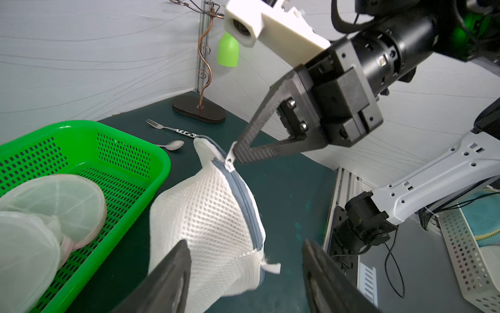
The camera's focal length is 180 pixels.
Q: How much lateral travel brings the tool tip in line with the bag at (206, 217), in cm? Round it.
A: 3 left
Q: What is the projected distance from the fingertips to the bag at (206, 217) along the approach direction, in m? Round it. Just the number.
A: 0.04
